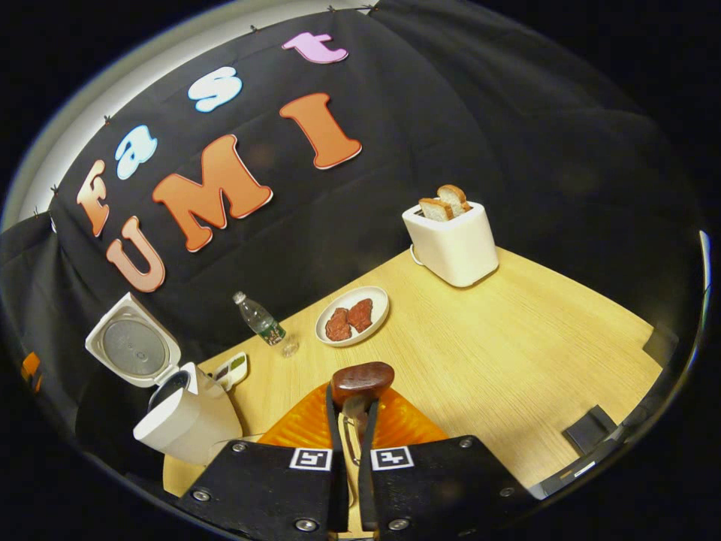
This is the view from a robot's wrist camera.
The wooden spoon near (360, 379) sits 10.8 centimeters from the camera.
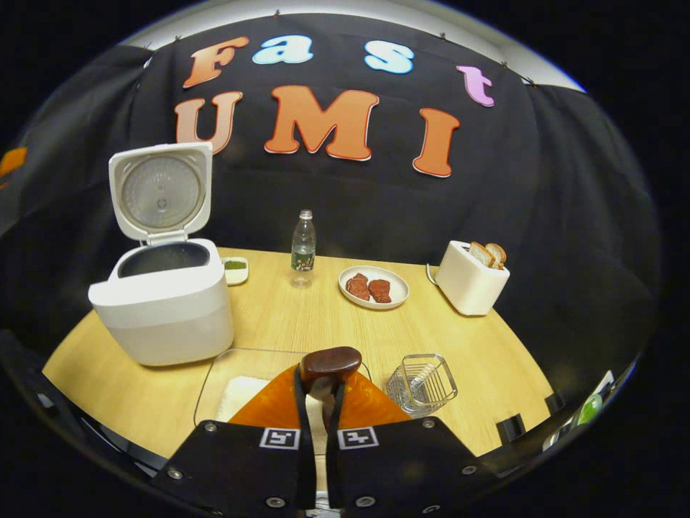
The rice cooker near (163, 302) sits 21.2 centimeters from the camera.
